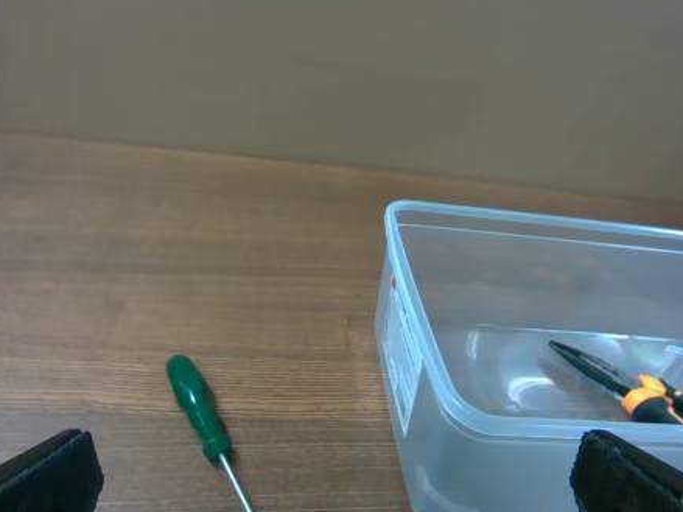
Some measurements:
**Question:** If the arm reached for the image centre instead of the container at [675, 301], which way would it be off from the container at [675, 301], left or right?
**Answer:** Left.

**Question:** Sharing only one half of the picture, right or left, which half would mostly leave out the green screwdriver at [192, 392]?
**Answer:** Right.

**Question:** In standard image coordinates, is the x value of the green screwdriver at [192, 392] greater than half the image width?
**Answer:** No.

